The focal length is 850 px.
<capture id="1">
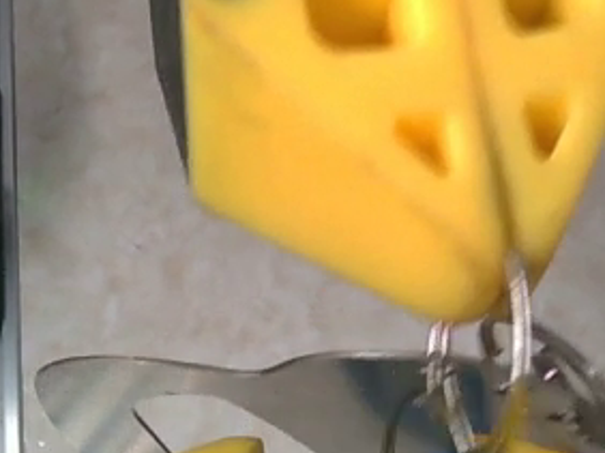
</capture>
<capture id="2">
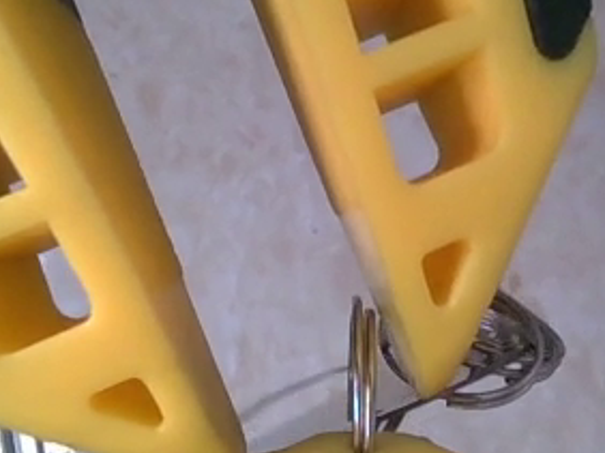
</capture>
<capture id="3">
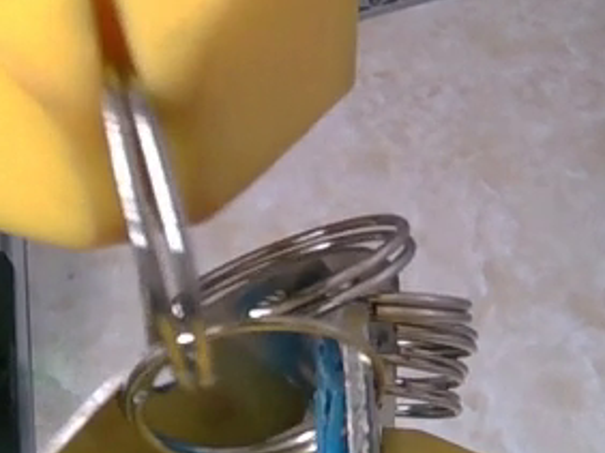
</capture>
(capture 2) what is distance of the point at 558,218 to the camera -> ~19 inches
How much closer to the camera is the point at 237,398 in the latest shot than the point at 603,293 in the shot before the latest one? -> 16 inches
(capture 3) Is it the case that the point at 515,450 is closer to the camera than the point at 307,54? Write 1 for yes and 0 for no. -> 0
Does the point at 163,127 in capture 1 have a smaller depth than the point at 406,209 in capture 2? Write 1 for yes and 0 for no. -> 0
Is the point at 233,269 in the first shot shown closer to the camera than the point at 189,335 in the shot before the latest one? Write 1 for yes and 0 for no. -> 0
